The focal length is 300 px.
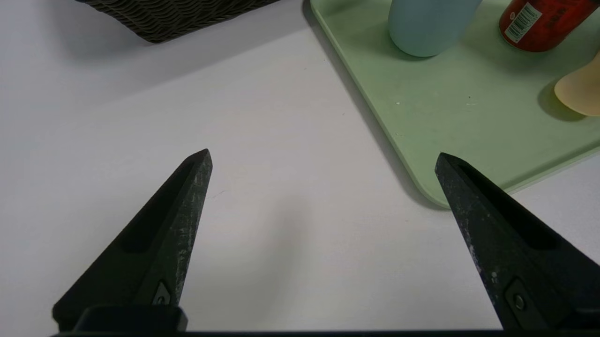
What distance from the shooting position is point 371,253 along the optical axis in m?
0.226

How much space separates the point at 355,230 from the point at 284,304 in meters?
0.076

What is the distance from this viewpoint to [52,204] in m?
0.253

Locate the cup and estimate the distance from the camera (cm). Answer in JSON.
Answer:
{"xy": [428, 23], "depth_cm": 24.0}

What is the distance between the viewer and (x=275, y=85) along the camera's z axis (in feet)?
0.927

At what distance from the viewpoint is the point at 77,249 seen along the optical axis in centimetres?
23.8

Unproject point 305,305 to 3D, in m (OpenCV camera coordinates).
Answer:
(0.005, 0.097, 0.216)

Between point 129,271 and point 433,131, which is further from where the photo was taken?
point 433,131

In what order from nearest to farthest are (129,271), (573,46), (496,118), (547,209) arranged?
(129,271), (547,209), (496,118), (573,46)

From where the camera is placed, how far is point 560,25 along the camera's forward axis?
0.243 metres

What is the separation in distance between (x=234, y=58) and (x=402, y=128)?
0.174 m

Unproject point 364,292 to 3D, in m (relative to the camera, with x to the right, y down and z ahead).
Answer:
(0.047, 0.088, 0.217)

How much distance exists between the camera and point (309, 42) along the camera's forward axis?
0.299m

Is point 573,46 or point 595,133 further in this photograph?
point 573,46

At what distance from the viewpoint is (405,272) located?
0.220 m

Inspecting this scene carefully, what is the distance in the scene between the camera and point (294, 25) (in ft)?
1.007

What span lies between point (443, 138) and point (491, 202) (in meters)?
0.176

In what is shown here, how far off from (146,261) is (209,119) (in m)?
0.220
